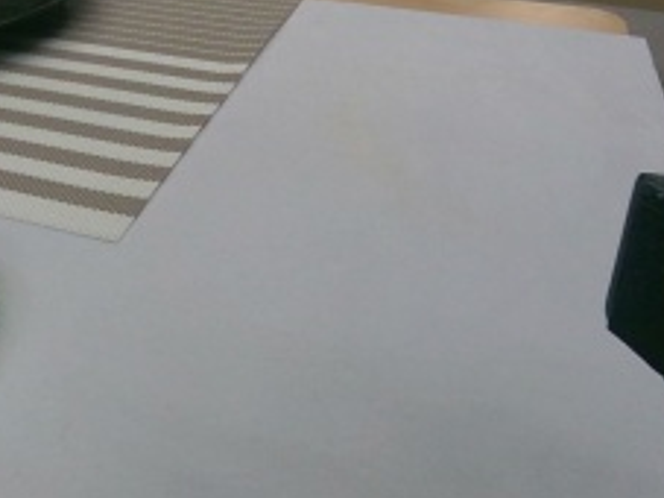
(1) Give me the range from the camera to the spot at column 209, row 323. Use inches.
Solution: approximately 7.9 in
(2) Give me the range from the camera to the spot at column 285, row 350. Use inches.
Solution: approximately 7.7 in
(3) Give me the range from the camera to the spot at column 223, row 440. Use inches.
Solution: approximately 6.7 in
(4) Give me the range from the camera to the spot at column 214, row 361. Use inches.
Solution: approximately 7.5 in
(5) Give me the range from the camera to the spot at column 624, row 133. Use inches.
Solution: approximately 11.9 in
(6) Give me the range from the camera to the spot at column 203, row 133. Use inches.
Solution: approximately 11.2 in
